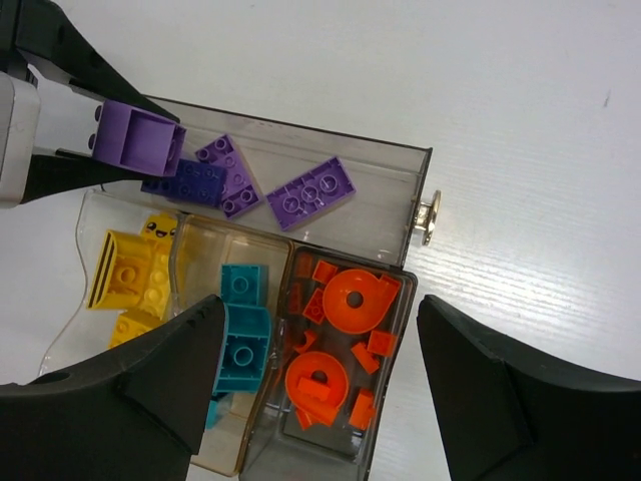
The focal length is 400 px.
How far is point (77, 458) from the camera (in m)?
0.06
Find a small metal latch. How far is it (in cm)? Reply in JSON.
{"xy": [426, 215], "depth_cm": 27.0}
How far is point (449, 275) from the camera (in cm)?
30.1
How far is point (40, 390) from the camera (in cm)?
6.4
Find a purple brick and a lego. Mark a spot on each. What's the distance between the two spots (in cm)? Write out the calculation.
Purple brick: at (316, 190), depth ≈ 29.8 cm
Lego: at (243, 281), depth ≈ 30.4 cm
Gap in the image plane ≈ 8.9 cm
Depth gap = 30.4 − 29.8 = 0.6 cm
Straight-line distance = √(gap in the image plane² + depth gap²) = √(8.9² + 0.6²) = 8.9 cm
